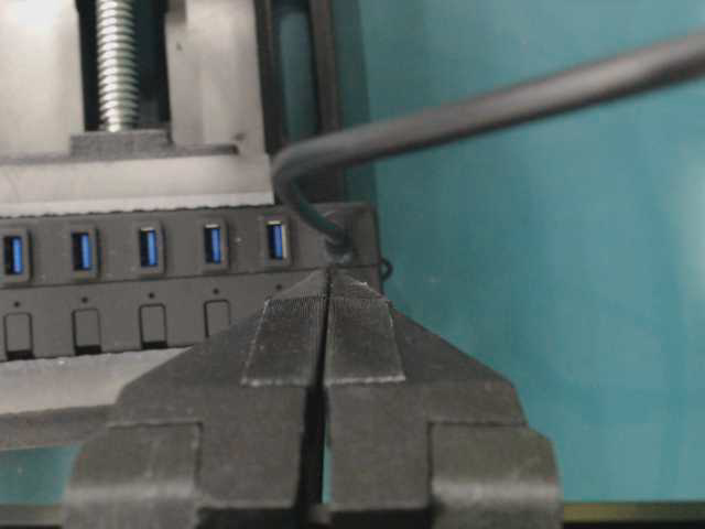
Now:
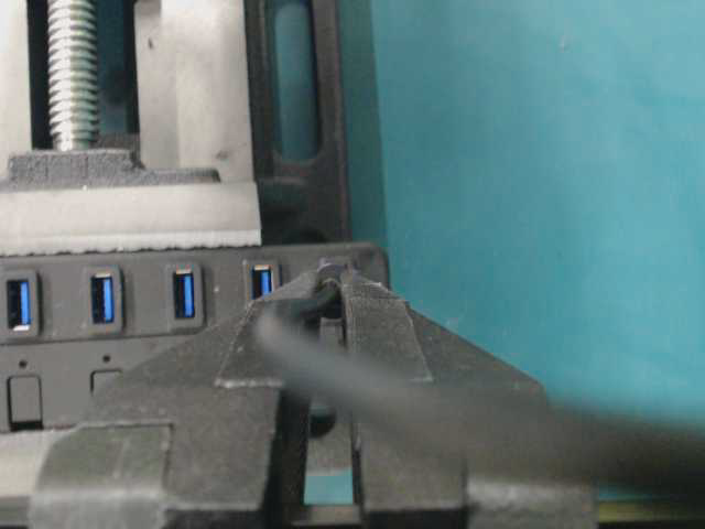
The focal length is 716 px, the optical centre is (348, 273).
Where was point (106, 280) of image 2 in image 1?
[150, 233]
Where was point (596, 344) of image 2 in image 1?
[558, 296]
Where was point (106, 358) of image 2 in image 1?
[151, 295]
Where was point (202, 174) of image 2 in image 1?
[224, 149]
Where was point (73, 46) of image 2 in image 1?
[117, 48]
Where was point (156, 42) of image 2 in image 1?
[184, 45]
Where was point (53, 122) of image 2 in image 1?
[103, 109]
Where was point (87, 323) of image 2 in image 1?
[135, 267]
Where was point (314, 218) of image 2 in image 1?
[316, 191]
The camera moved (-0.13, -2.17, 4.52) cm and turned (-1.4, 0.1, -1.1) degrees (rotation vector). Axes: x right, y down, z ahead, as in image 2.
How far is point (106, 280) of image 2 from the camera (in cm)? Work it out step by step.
Match in image 1: (150, 233)
Lens distortion: small
Corrected for the turn = (150, 233) rotated by (1.4, -0.1, 1.1) degrees = (149, 212)
Shift in y = 212 - 280 = -68 px
Pixels from centre = 212 - 273 = -61 px
Depth = (focal length · move down - pixels from centre · move ahead) / shift = (716 · (-2.17) - (-61) · 4.52) / (-68) = (-1553.72 - (-275.72)) / (-68) = -1278 / (-68) = 18.8 cm
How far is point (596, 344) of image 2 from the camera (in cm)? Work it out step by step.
Match in image 1: (558, 296)
Lens distortion: small
Corrected for the turn = (558, 296) rotated by (1.4, -0.1, 1.1) degrees = (556, 283)
Shift in y = 283 - 344 = -61 px
Pixels from centre = 283 - 273 = 10 px
Depth = (focal length · move down - pixels from centre · move ahead) / shift = (716 · (-2.17) - 10 · 4.52) / (-61) = (-1553.72 - 45.2) / (-61) = -1598.92 / (-61) = 26.2 cm
